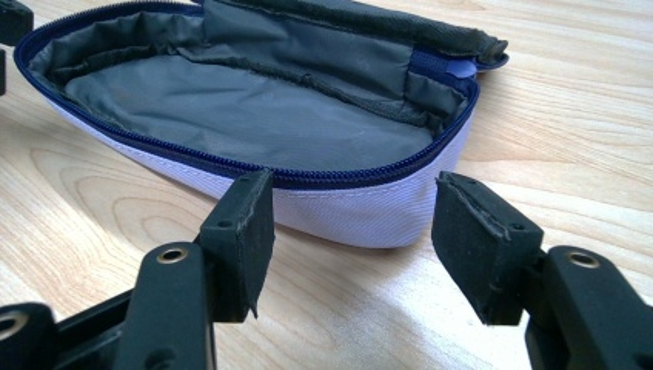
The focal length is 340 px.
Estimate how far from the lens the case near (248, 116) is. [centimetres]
18.8 cm.

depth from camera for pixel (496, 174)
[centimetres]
16.5 cm.

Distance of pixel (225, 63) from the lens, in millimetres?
222 mm.

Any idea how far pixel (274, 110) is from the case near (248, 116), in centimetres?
1.5 cm.

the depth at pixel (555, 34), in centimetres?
24.7 cm.

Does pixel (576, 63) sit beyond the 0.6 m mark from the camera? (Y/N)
N.

